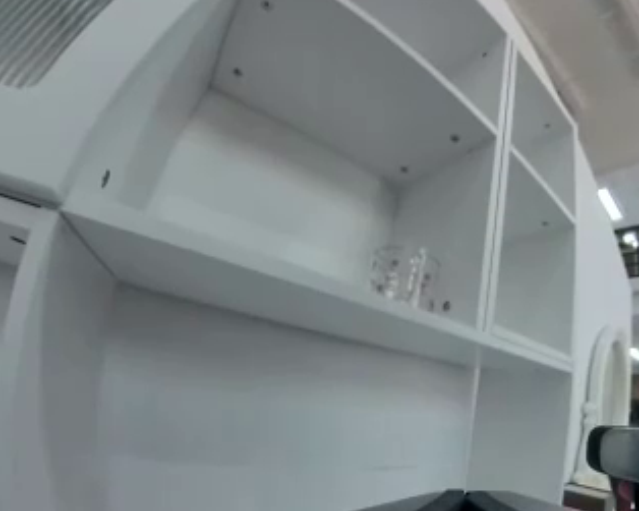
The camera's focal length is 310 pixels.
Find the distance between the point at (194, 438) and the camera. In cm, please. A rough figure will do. Estimated at 40 cm.
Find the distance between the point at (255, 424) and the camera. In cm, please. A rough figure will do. Estimated at 43 cm.
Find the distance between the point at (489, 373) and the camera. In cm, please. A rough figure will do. Estimated at 56 cm.
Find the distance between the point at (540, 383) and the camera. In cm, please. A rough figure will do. Estimated at 44 cm.
